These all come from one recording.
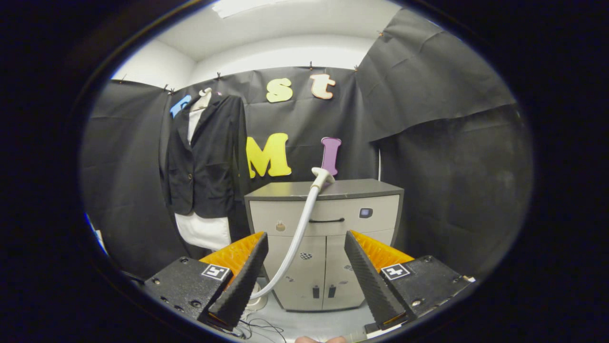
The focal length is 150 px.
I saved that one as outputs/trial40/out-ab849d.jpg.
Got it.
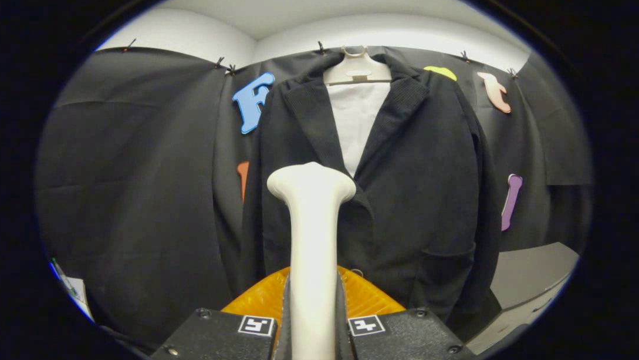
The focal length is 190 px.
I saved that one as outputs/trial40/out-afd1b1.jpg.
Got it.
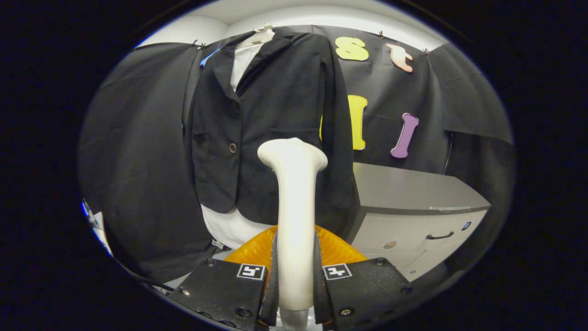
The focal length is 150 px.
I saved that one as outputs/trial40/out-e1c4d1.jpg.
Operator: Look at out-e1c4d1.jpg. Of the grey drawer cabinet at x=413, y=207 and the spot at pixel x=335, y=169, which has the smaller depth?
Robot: The grey drawer cabinet at x=413, y=207 is closer to the camera.
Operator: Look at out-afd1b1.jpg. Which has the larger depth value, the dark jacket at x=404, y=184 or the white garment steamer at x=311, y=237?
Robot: That's the dark jacket.
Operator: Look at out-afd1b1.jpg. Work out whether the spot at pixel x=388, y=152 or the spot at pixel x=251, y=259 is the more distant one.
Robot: the spot at pixel x=251, y=259
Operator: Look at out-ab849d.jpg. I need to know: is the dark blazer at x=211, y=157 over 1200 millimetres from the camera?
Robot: No
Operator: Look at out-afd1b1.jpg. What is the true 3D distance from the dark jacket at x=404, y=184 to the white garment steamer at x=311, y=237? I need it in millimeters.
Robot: I get 181 millimetres.
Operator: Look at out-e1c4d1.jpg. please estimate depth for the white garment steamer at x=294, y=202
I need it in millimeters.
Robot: Roughly 123 millimetres from the viewpoint.
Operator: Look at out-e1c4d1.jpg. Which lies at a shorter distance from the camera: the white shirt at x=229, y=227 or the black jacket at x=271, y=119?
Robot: The black jacket sits closer.
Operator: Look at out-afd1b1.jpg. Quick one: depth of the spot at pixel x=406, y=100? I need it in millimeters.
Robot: Its depth is about 250 millimetres.
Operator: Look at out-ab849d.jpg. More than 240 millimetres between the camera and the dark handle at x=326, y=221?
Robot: Yes
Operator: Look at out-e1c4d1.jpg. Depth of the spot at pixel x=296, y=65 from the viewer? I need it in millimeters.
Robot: Maybe 260 millimetres.
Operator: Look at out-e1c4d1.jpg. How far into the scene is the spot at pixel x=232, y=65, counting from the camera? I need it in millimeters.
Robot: Close to 279 millimetres.
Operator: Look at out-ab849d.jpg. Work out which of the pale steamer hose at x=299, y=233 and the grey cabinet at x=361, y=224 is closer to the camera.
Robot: Pretty sure it's the pale steamer hose.
